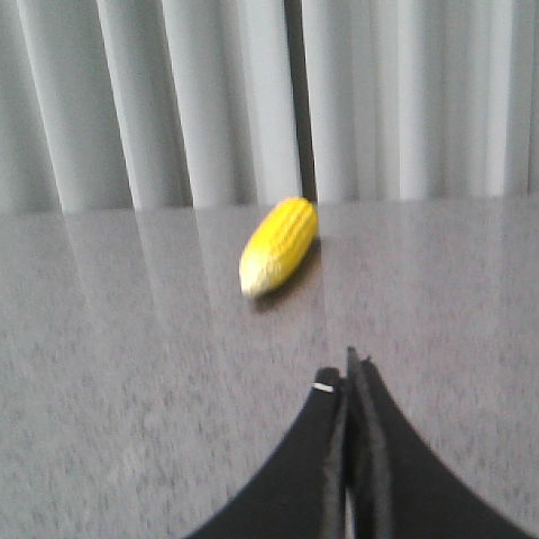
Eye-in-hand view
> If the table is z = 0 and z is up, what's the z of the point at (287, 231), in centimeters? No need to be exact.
4 centimeters
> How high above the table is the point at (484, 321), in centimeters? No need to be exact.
0 centimeters
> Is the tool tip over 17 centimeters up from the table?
No
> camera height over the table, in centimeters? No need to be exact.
18 centimeters
